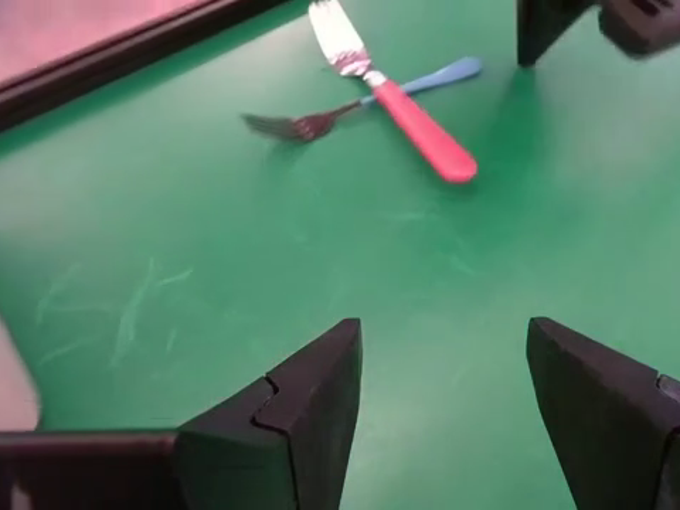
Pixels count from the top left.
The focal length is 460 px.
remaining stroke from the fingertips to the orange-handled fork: 0.17 metres.
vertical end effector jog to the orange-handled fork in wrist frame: Up 0.02 metres.
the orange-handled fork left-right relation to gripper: Right.
